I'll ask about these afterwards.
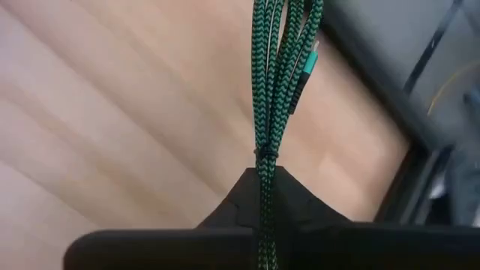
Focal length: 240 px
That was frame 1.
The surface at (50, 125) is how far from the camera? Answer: 0.120 meters
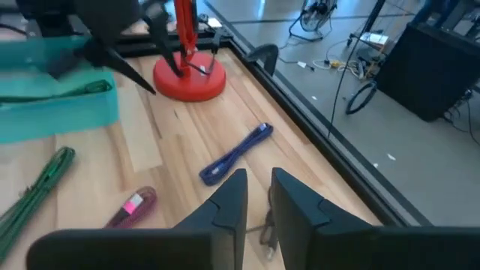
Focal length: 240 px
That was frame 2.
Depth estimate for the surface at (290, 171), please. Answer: 0.388 meters
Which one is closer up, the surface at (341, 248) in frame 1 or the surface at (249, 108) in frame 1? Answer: the surface at (341, 248) in frame 1
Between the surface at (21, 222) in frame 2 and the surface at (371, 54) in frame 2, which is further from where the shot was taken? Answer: the surface at (371, 54) in frame 2
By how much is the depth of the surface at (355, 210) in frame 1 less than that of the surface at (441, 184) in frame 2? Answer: 1.415 meters
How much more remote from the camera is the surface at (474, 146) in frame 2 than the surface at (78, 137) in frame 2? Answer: 1.557 meters
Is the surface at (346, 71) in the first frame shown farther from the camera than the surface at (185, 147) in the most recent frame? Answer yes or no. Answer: no
